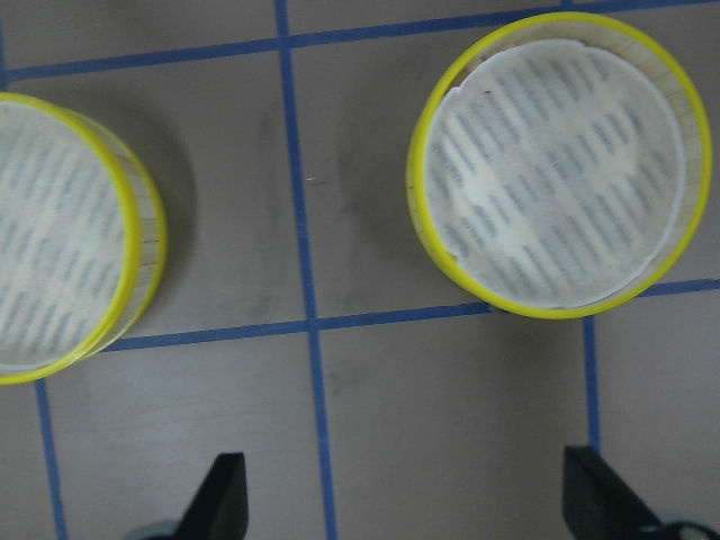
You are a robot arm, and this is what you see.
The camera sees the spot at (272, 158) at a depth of forty-four centimetres.
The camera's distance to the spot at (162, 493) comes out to forty-seven centimetres.
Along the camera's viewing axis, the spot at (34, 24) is forty-three centimetres out.
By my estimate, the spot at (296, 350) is forty-five centimetres from the camera.
